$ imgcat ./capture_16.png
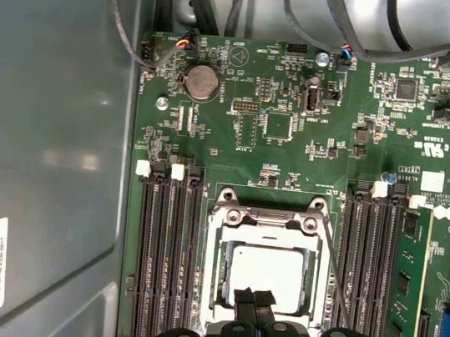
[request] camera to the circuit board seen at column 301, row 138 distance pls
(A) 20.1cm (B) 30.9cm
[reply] A
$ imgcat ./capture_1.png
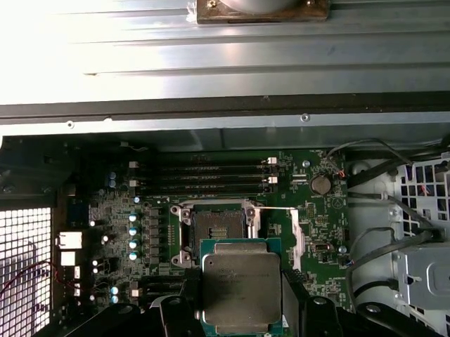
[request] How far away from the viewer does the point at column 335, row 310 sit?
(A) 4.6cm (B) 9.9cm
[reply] B
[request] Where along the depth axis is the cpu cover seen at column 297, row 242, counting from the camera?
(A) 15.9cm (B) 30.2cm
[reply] B
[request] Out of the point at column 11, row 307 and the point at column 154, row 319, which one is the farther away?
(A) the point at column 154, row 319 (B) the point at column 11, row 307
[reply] B
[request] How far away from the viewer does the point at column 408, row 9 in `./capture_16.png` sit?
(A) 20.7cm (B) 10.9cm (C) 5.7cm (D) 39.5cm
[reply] A
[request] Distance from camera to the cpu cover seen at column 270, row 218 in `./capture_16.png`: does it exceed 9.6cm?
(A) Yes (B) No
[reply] A
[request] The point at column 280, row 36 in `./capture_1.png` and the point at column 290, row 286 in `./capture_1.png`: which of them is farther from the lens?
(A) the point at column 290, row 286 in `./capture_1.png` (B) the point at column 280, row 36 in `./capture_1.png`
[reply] B
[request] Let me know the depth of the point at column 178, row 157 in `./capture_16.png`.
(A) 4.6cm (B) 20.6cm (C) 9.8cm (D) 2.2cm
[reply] B
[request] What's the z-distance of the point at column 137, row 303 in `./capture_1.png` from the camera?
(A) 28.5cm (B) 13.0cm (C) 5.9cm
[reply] A
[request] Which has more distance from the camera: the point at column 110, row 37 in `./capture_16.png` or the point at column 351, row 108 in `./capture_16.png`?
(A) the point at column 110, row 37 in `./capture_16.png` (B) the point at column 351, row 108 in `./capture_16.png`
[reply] B
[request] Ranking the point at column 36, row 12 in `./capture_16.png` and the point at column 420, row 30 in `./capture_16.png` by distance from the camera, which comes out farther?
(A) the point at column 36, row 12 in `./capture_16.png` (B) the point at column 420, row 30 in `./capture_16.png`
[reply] B
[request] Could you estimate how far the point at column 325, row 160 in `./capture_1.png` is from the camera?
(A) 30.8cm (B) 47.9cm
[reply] A
